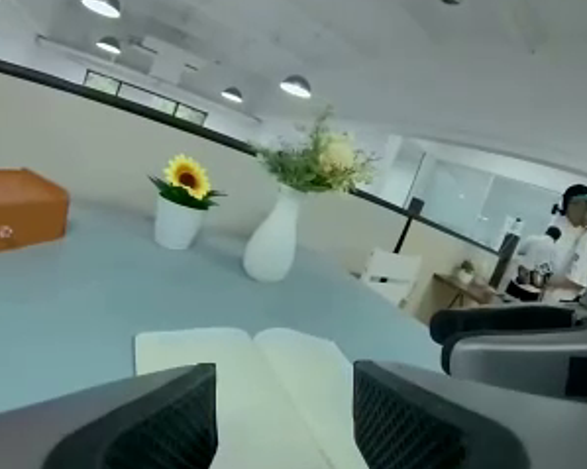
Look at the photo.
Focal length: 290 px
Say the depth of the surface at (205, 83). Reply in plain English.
The camera sees the surface at (205, 83) at a depth of 5.71 meters.
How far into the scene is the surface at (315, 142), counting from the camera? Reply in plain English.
Measured from the camera, the surface at (315, 142) is 0.55 meters away.
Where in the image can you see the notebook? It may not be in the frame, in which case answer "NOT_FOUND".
(258, 403)
